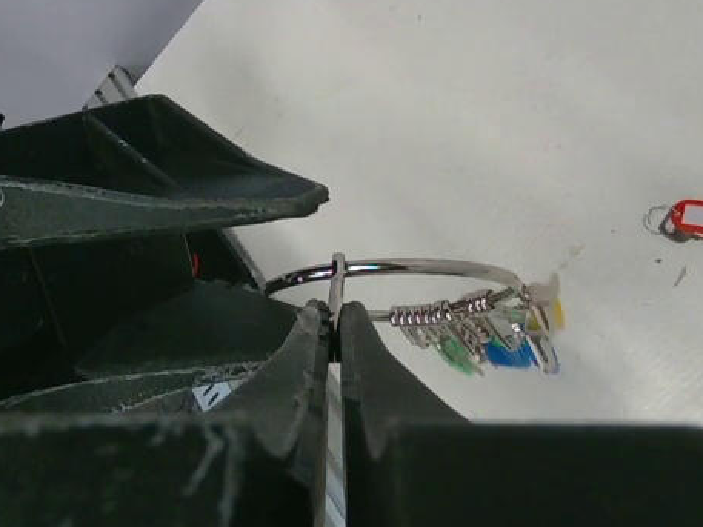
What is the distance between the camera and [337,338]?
121mm

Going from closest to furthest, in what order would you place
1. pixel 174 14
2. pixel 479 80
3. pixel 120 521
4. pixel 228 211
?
pixel 120 521
pixel 228 211
pixel 479 80
pixel 174 14

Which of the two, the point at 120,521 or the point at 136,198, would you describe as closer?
the point at 120,521

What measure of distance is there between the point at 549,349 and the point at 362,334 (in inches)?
13.05

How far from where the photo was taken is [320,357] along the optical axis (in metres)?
0.105

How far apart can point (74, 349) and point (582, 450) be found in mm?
167

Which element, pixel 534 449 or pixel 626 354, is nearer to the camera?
pixel 534 449

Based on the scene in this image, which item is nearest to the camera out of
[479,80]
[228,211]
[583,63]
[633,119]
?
[228,211]

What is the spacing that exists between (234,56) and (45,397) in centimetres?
57.3

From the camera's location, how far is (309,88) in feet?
1.950

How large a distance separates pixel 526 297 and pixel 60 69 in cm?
65.2

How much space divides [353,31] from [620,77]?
26.2 centimetres

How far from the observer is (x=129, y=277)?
0.641 ft

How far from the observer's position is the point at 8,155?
0.159 meters

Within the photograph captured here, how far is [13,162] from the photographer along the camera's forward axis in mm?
160

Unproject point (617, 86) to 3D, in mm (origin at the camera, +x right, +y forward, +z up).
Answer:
(196, 438, 131)

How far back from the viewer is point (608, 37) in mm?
450

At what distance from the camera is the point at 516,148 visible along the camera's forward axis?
467 millimetres

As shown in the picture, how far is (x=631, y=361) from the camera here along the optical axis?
0.389 meters

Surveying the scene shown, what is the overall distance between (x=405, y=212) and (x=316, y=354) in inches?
15.92

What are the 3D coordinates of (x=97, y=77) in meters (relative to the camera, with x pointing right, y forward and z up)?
(-0.340, 0.783, 0.249)

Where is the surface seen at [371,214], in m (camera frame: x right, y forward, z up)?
(0.017, 0.519, 0.043)

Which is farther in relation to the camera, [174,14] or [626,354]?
[174,14]
